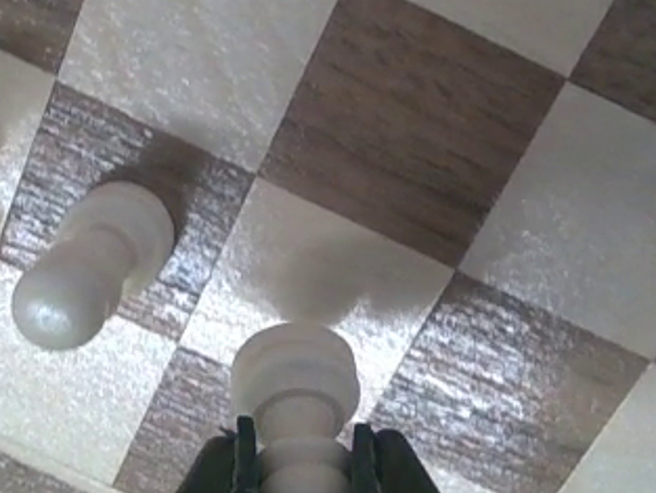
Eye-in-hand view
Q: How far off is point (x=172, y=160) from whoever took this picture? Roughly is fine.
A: Roughly 11 centimeters from the viewpoint.
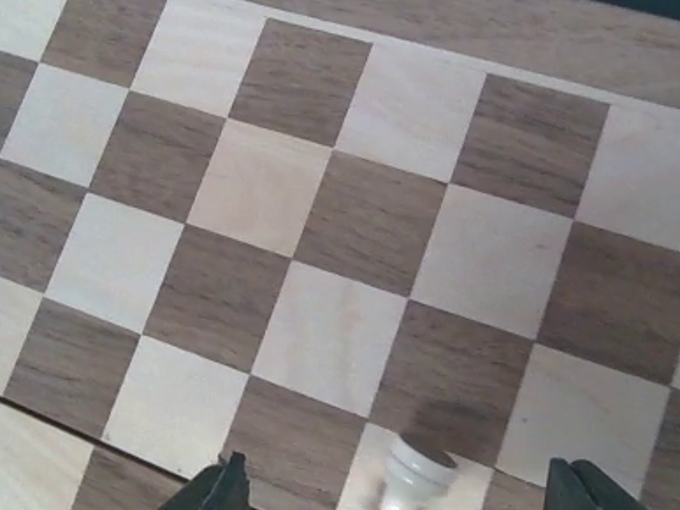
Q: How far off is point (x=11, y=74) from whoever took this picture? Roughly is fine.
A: Roughly 20 centimeters from the viewpoint.
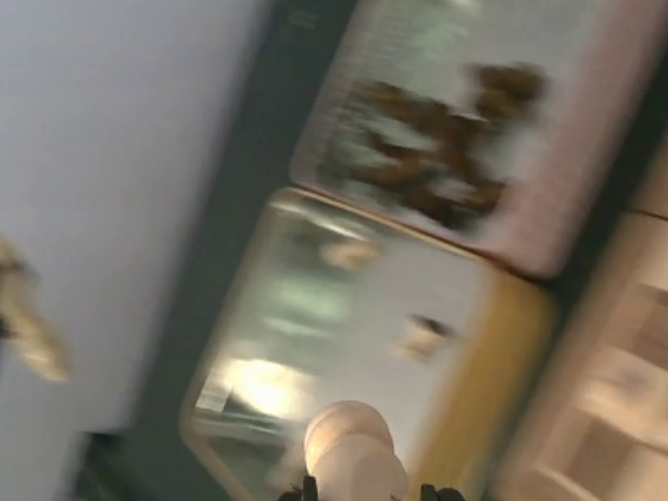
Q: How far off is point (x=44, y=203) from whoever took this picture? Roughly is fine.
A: Roughly 60 centimeters from the viewpoint.
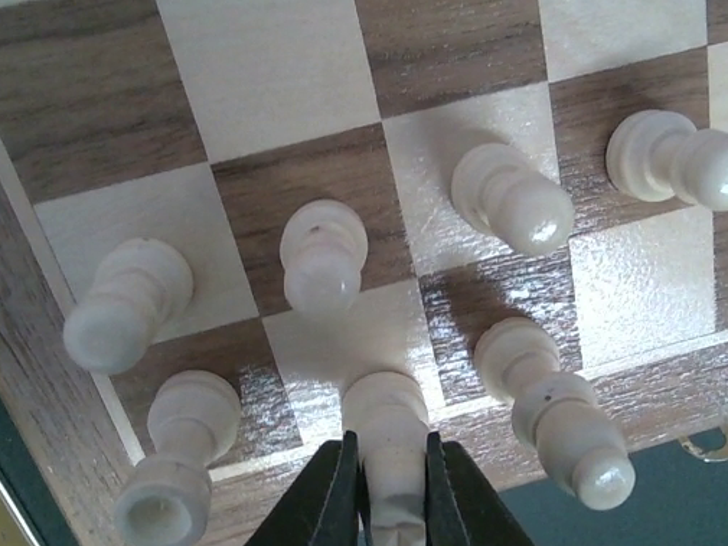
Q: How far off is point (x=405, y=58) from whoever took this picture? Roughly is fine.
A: Roughly 10 centimeters from the viewpoint.
